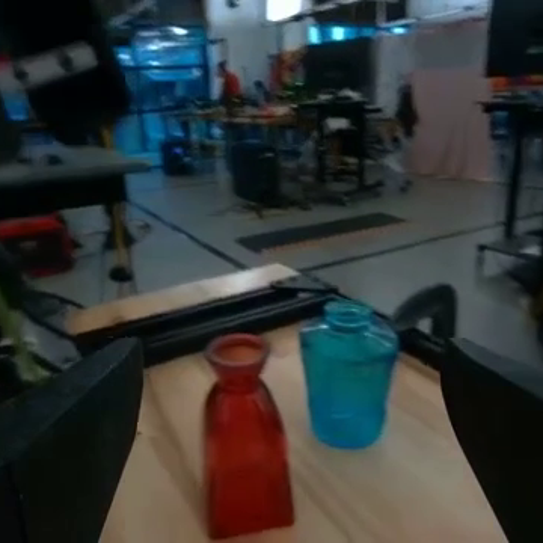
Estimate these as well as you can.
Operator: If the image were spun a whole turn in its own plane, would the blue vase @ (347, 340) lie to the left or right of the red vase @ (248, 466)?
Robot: right
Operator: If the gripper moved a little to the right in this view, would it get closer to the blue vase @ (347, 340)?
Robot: yes
